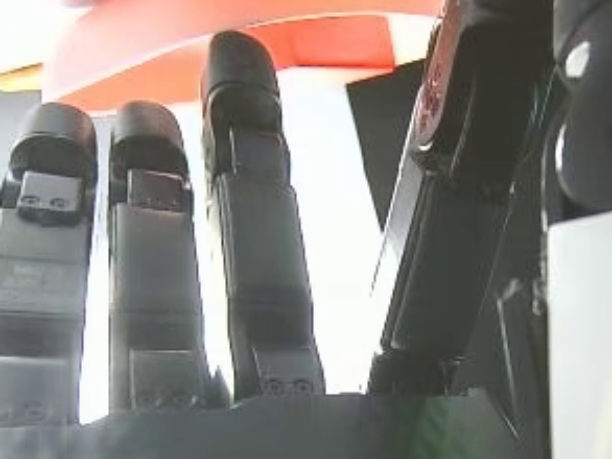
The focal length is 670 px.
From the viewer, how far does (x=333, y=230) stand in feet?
2.028

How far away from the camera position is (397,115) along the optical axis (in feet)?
2.123

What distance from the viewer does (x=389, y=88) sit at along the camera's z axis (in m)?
0.648

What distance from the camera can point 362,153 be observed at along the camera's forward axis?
2.149 feet
